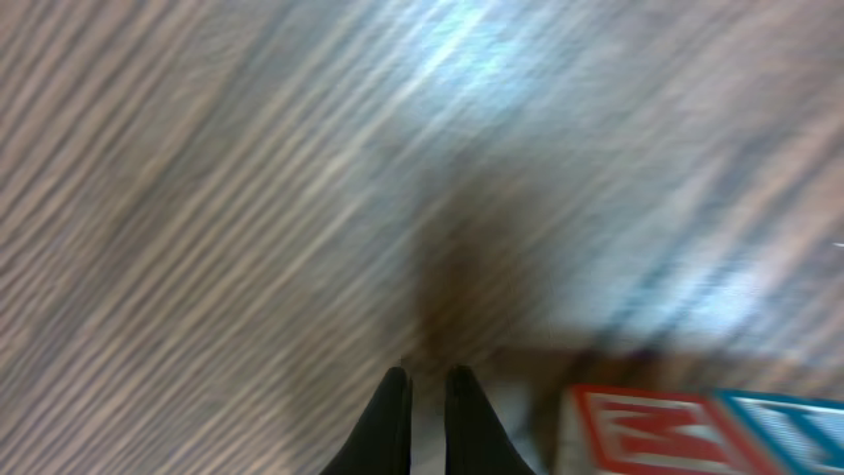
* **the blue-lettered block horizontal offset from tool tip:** 3.0 inches right
